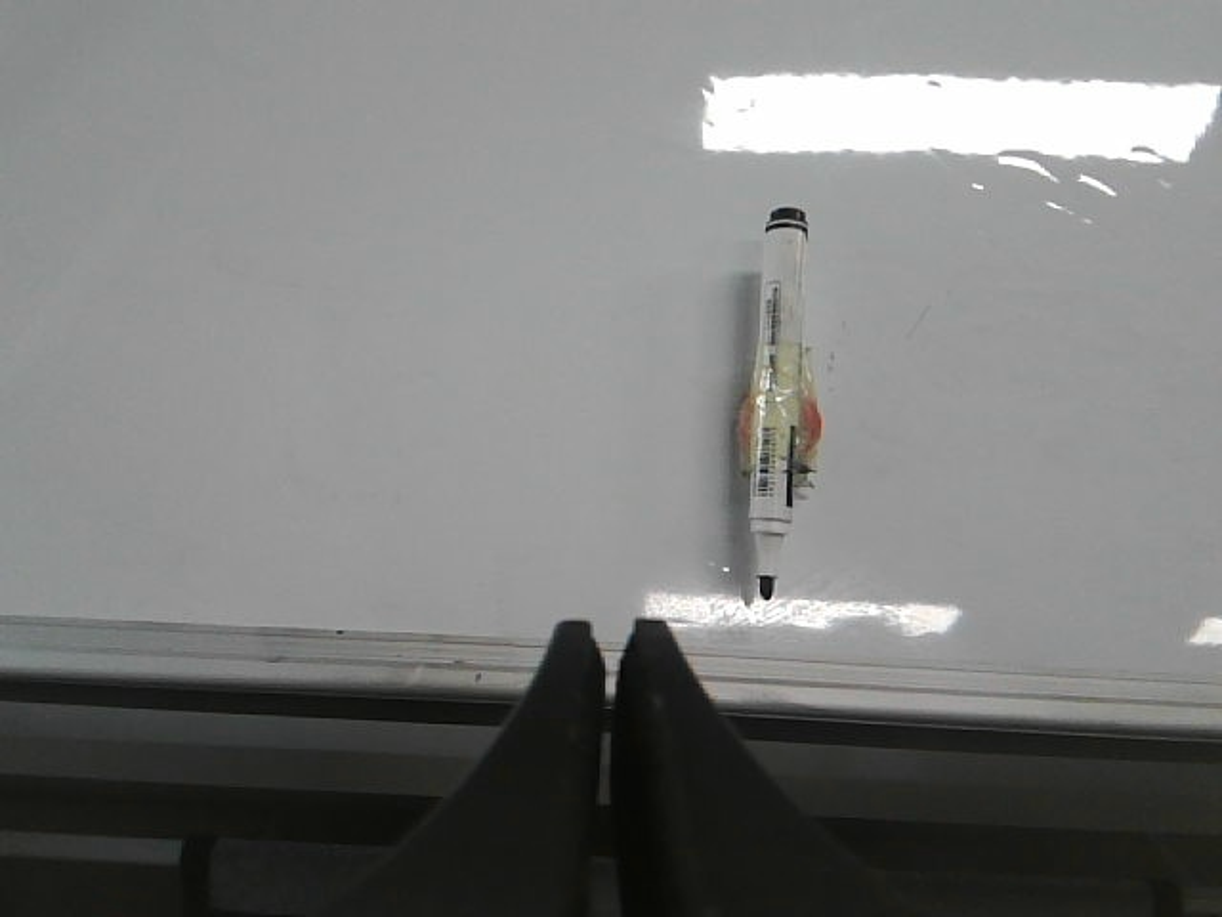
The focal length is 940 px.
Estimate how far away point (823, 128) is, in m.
0.37
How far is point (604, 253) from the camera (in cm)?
35.5
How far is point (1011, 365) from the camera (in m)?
0.35
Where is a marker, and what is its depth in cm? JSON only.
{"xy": [778, 425], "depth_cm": 31.7}
